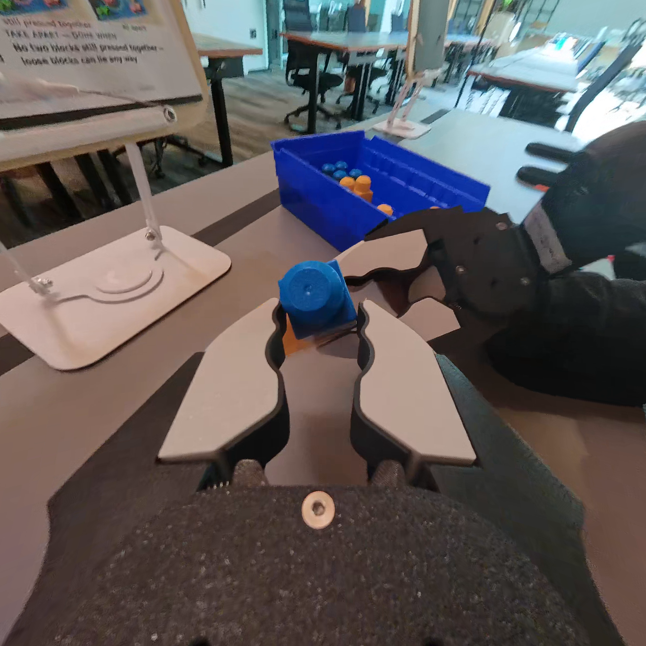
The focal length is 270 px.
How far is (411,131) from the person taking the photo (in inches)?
38.36

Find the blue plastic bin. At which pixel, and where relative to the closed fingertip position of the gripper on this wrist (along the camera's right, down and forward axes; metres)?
[315, 210], offset (-0.011, -0.168, 0.285)

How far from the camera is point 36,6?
0.637 ft

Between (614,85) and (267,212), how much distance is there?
7050mm

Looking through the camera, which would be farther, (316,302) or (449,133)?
(449,133)

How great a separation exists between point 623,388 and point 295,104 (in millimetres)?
4829

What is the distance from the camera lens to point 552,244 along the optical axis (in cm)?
15.0

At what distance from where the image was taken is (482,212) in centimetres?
18.3

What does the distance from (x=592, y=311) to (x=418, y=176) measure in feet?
1.14

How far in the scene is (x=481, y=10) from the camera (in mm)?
4728

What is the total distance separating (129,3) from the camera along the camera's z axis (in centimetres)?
23.2

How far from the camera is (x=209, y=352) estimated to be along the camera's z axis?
9.1 centimetres

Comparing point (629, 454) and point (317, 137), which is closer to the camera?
point (629, 454)

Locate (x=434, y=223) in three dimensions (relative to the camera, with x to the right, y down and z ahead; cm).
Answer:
(7.6, -6.8, 18.4)

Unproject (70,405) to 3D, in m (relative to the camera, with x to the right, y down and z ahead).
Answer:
(-0.224, 0.073, 0.240)

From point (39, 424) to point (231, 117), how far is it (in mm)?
3974

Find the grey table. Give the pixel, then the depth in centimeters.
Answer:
(105, 402), 24.5 centimeters

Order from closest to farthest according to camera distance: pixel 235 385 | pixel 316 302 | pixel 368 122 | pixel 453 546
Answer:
pixel 453 546, pixel 235 385, pixel 316 302, pixel 368 122

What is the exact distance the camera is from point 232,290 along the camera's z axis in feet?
1.16
